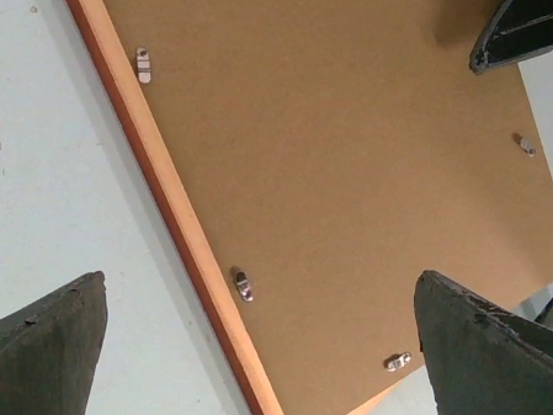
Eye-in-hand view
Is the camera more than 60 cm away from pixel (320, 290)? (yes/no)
no
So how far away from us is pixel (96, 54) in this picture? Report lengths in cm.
Roughly 31.6 cm.
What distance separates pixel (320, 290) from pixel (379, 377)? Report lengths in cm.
9.4 cm or so.
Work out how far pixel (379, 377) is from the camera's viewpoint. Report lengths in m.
I'd say 0.422 m.
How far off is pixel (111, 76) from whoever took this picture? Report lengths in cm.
It's roughly 31.6 cm from the lens.
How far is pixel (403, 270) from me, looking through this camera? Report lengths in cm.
Roughly 44.7 cm.
